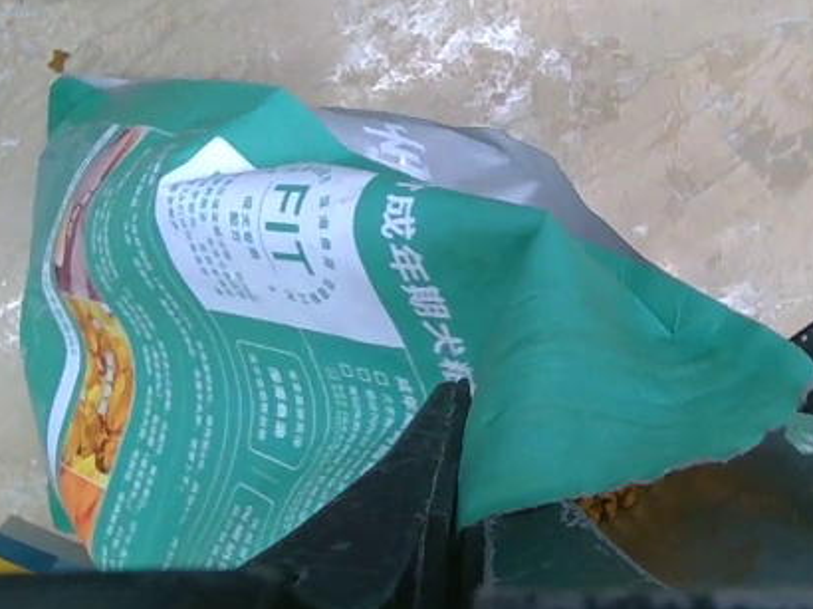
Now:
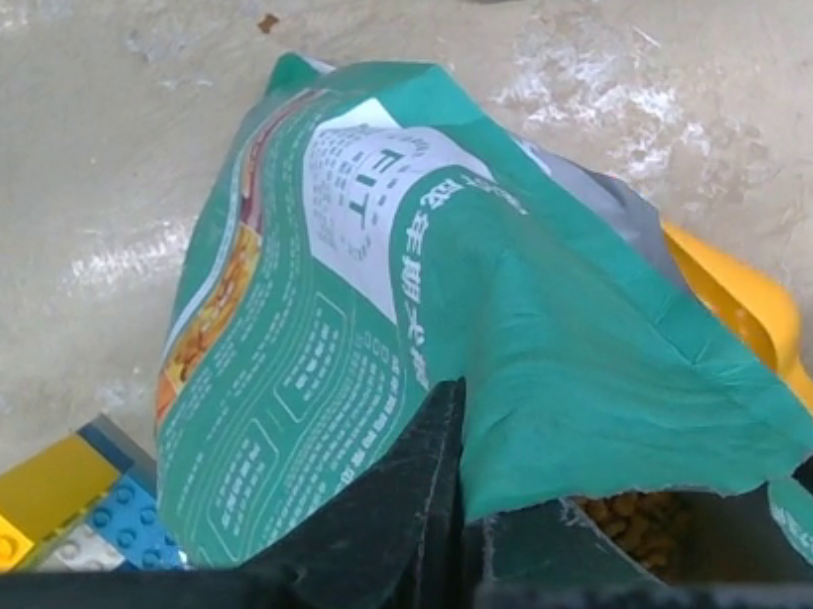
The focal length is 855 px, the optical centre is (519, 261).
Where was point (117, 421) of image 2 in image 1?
[30, 518]
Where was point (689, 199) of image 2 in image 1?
[563, 130]
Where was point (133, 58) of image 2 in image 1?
out of view
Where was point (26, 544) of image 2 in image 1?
out of view
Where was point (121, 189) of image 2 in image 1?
out of view
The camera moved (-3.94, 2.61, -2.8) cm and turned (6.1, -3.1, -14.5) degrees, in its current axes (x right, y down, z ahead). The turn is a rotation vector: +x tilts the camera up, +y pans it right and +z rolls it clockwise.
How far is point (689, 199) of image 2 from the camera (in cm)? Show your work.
Same point in image 1: (563, 130)
Lens distortion: small
With the camera's turn undone = (563, 130) rotated by (-6.1, 3.1, 14.5) degrees = (628, 242)
Disparity in x = 628 - 689 = -61 px
Pixels from centre = 628 - 519 = 109 px
Depth = (focal length · move right - pixels from centre · move ahead) / disparity = (855 · (-3.94) - 109 · (-2.8)) / (-61) = (-3368.7 - (-305.2)) / (-61) = -3063.5 / (-61) = 50.2 cm
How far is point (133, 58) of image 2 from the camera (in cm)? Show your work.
Same point in image 1: out of view, so can't triangulate
Depth by eye ≈ 45.3 cm
